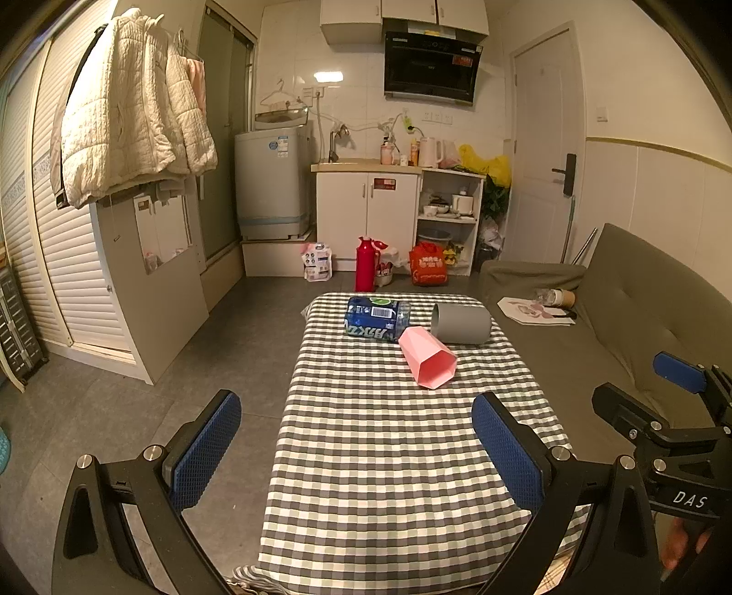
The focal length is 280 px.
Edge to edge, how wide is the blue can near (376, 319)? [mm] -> 76 mm.
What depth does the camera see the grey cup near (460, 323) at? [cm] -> 46.0 cm.
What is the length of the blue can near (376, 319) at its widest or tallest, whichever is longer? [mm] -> 113 mm.
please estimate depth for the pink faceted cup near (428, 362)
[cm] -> 40.0 cm.
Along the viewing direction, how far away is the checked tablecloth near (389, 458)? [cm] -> 29.9 cm.
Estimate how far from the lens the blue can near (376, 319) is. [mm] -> 474 mm.
